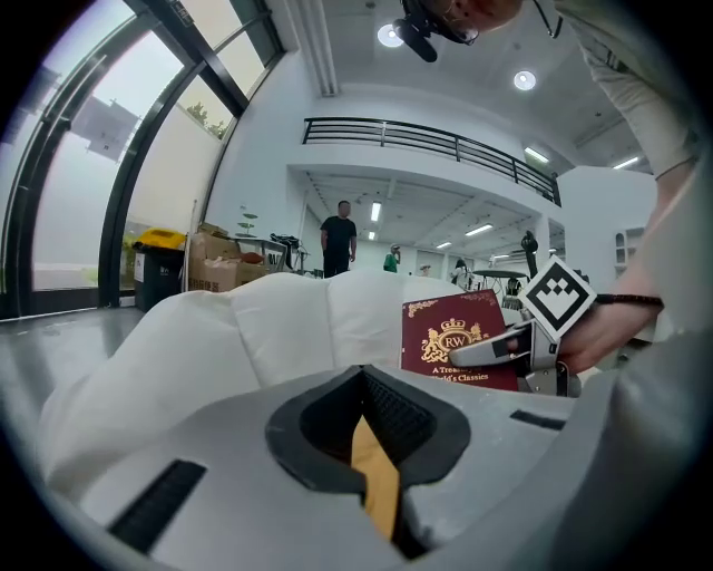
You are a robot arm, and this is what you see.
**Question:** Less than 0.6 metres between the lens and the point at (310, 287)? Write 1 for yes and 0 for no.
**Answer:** 1

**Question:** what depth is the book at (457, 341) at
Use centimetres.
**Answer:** The book at (457, 341) sits about 22.3 centimetres away.

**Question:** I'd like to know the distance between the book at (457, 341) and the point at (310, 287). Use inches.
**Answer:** Somewhere around 13.5 inches.

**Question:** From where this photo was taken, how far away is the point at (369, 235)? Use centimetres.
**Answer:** It's roughly 618.0 centimetres from the lens.

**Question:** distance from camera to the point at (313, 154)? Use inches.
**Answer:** Around 101.3 inches.

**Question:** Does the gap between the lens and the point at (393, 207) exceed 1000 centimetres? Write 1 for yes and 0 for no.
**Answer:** 0

